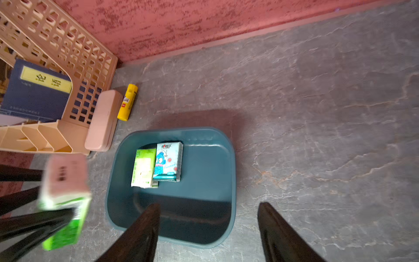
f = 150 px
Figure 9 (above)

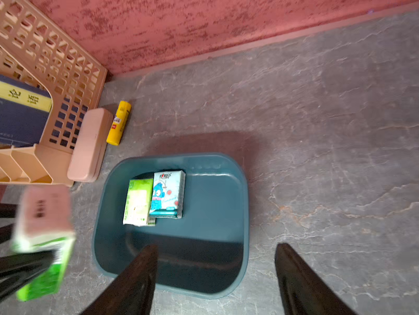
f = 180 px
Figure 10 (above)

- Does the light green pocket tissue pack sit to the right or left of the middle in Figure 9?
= left
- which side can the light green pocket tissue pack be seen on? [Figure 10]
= left
